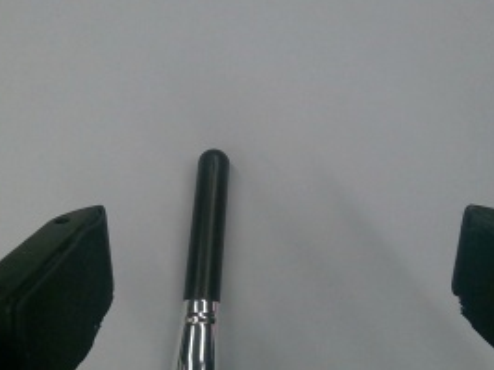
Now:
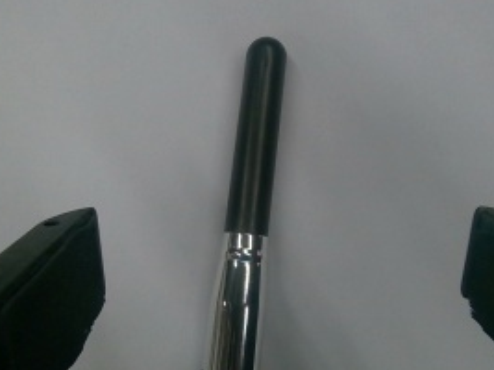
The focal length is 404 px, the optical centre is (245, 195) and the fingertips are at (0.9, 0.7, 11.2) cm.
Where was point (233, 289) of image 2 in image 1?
[191, 349]
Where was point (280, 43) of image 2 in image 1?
[224, 153]
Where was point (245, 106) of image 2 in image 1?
[198, 200]
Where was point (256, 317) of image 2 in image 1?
out of view
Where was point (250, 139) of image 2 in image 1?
[203, 224]
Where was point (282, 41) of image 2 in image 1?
[225, 152]
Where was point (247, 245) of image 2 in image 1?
[202, 309]
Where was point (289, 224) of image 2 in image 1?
[237, 295]
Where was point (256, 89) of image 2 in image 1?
[206, 187]
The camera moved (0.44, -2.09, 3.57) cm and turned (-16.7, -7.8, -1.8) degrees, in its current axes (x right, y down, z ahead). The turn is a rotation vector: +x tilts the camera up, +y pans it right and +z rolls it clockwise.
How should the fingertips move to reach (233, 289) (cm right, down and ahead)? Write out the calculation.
Match in image 1: (191, 349)
Lens distortion: small
With the camera's turn undone = (191, 349) rotated by (16.7, 7.8, 1.8) degrees = (246, 223)
Disparity in y = 223 - 289 = -66 px
Pixels from centre = 223 - 195 = 28 px
Depth = (focal length * move down - pixels from centre * move ahead) / disparity = (404 * (-2.09) - 28 * 3.57) / (-66) = (-844.36 - 99.96) / (-66) = -944.32 / (-66) = 14.3 cm
Right of the camera = (x - centre x) * depth / focal length = (233 - 245) * 14.3 / 404 = -0.4 cm
Down from the camera = (y - centre y) * depth / focal length = (289 - 195) * 14.3 / 404 = 3.3 cm
From the fingertips = (right, down, depth) - fingertips = (-0.4, 3.3, 14.3) - (0.9, 0.7, 11.2) = (-1.3, 2.6, 3.1) cm
If I closed now, would that point be between the fingertips? no
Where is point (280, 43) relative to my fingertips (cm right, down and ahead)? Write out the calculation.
Match in image 1: (224, 153)
Lens distortion: small, but the point shifts too little to triangulate reliably
Estimated depth: about 15.7 cm
Right of the camera = (x - centre x) * depth / focal length = (280 - 245) * 15.7 / 404 = 1.4 cm
Down from the camera = (y - centre y) * depth / focal length = (43 - 195) * 15.7 / 404 = -5.9 cm
From the fingertips = (right, down, depth) - fingertips = (1.4, -5.9, 15.7) - (0.9, 0.7, 11.2) = (0.5, -6.6, 4.5) cm
If I closed now, would that point be between the fingertips? no
